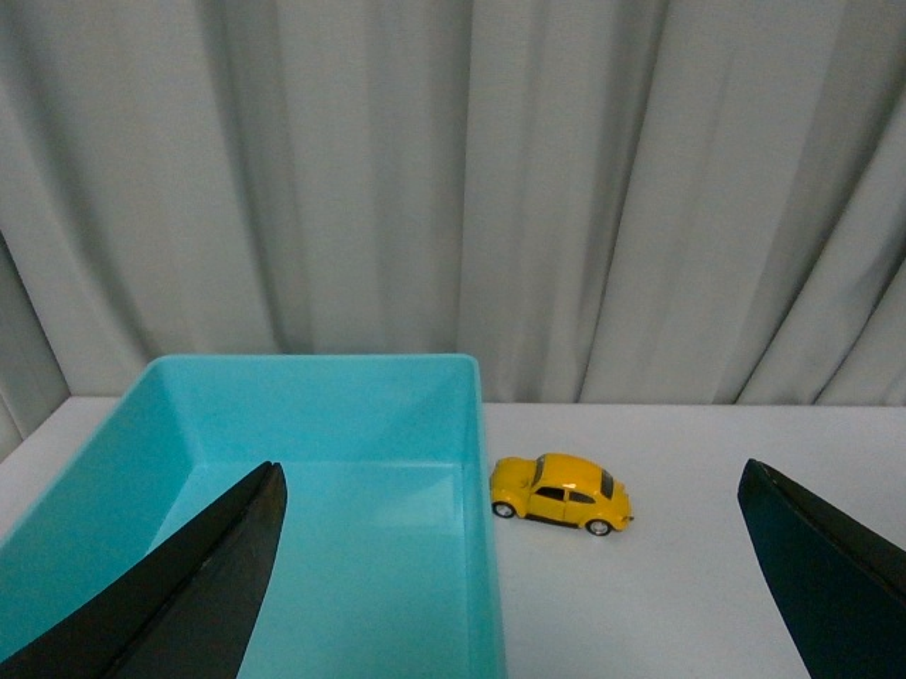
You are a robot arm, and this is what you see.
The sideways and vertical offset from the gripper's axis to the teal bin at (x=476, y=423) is 0.3 inches right and 6.2 inches down.
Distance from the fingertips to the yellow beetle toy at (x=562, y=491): 12.5 inches.
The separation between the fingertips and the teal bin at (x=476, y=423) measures 10.5 inches.
